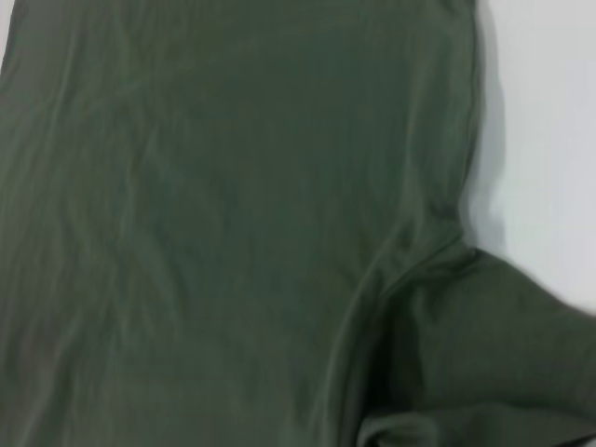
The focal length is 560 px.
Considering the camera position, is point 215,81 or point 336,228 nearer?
point 336,228

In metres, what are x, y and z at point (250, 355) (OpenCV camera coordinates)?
(-0.027, 0.067, 0.293)

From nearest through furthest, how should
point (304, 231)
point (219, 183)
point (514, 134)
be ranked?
point (514, 134) → point (304, 231) → point (219, 183)

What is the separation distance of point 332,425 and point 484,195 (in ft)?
0.40

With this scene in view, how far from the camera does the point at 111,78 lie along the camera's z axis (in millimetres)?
479

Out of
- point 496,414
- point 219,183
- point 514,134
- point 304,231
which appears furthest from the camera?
point 219,183

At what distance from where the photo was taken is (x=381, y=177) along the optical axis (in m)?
0.28

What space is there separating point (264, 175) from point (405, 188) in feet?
0.31

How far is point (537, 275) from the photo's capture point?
9.04 inches

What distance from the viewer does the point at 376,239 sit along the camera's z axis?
27.4cm

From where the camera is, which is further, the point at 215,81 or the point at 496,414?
the point at 215,81

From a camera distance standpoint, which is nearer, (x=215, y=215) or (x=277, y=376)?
(x=277, y=376)

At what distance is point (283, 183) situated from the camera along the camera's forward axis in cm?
32.3

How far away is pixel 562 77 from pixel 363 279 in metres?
0.13

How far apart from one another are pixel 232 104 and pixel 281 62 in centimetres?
4.3

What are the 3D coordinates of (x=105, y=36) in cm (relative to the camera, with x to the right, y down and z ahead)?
(-17.8, -17.0, 51.2)

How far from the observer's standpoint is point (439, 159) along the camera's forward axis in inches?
10.59

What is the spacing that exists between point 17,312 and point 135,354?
14.8 cm

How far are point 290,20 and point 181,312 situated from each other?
199 mm

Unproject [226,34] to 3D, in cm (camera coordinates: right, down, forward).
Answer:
(-5.5, -13.7, 40.5)

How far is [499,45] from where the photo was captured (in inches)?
10.82

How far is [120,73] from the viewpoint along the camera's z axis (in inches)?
18.64

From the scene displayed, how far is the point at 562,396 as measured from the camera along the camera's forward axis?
0.21 meters
